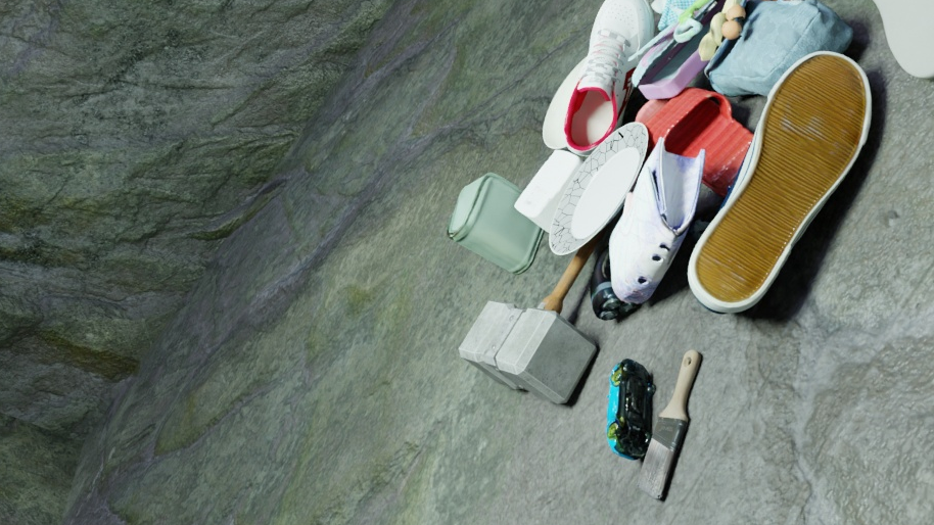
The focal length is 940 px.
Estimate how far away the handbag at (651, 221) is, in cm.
101.3
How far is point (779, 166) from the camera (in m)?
0.879
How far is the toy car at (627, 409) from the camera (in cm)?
95.4
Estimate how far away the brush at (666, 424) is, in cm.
91.9
